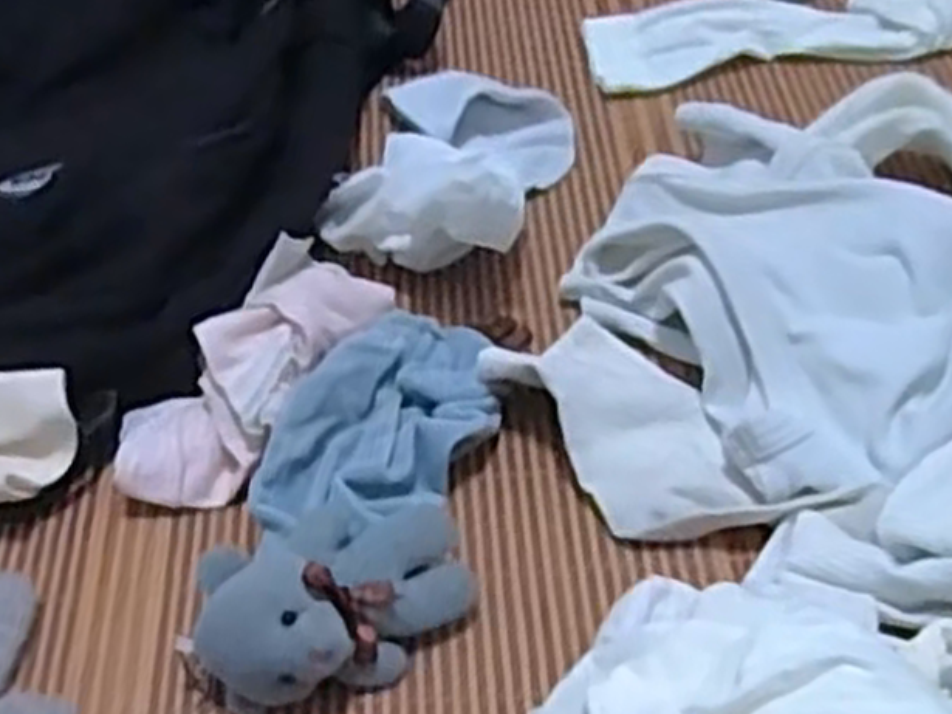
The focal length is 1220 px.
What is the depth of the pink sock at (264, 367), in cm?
55.1
